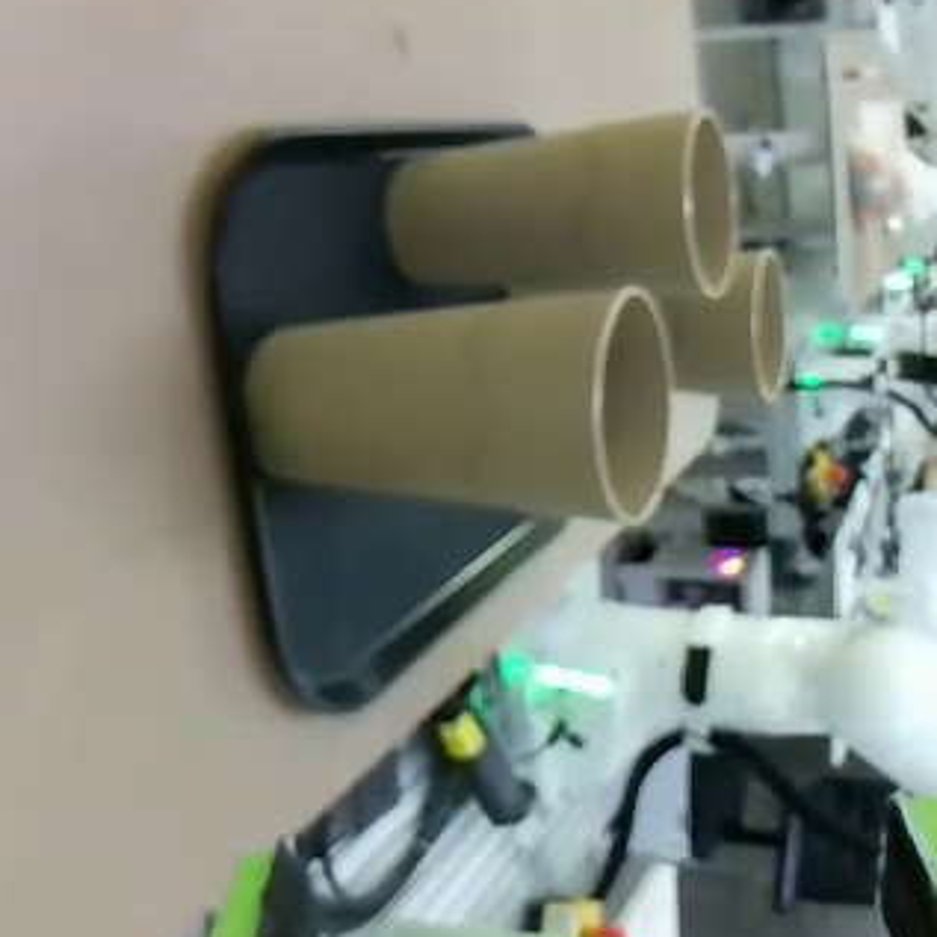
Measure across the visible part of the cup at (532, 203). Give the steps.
Physical span ≈ 17.2 cm
Endpoints: (388, 203), (737, 203)
Span in pixels = 737 - 388 = 349 px
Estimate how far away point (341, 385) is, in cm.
40.6
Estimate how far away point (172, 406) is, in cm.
39.9
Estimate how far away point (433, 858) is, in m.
0.879
